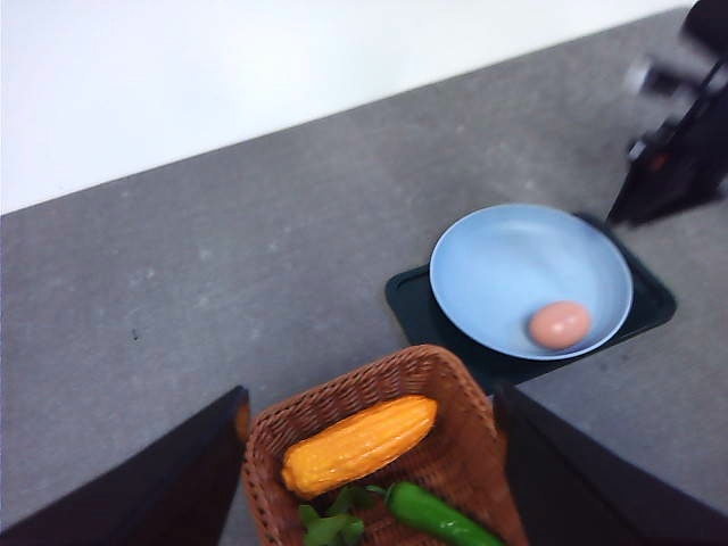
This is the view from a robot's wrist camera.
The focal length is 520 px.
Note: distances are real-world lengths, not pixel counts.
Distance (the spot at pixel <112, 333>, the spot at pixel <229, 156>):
12.4 inches
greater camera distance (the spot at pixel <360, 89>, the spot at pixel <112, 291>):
the spot at pixel <360, 89>
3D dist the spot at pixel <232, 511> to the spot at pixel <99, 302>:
12.0 inches
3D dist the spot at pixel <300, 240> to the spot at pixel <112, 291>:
8.9 inches
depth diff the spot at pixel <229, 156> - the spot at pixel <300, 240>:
4.8 inches
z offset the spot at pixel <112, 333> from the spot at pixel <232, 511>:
5.1 inches
